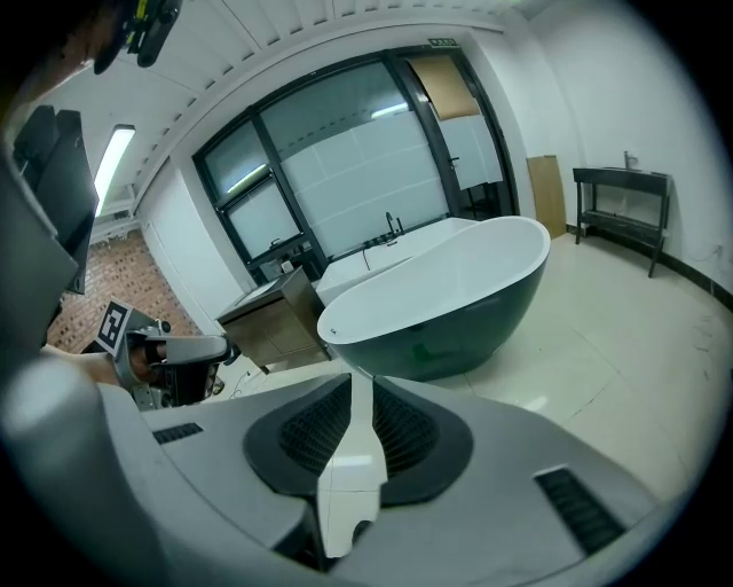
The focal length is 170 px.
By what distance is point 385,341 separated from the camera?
0.644m

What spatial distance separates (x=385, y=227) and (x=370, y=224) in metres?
0.166

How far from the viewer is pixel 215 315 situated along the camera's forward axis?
6.267 feet

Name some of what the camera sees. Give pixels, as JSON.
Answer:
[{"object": "black rack", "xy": [624, 185]}]

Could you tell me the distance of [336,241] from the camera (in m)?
1.854

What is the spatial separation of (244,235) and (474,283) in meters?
2.359

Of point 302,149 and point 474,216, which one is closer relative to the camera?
point 302,149

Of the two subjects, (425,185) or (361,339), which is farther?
(425,185)

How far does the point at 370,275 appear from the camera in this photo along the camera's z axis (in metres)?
1.168

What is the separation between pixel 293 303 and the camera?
1.154m

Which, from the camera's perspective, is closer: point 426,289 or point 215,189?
point 426,289

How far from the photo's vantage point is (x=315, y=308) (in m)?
1.445

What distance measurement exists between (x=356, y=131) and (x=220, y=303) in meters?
2.500

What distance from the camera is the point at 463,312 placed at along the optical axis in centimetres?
54.3

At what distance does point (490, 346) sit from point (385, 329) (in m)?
0.515

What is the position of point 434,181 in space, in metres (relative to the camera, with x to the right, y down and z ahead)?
(0.748, -1.168, 1.575)

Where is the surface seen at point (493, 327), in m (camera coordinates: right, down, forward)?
(0.511, 0.140, 0.584)

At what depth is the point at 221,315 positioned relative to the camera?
3.758 ft
